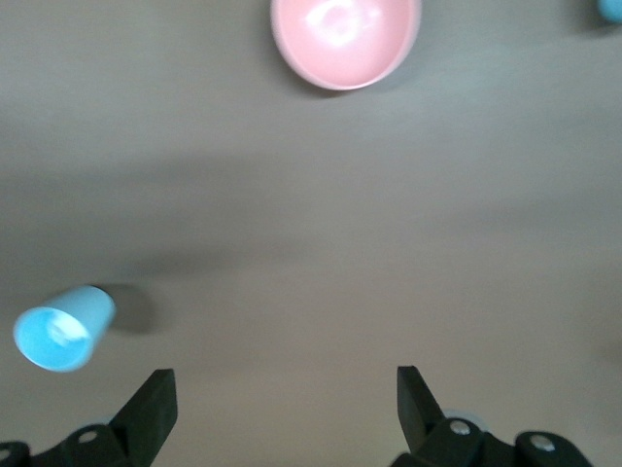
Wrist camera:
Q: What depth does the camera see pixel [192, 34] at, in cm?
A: Approximately 40 cm.
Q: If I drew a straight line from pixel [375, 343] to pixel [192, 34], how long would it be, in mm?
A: My estimate is 439 mm.
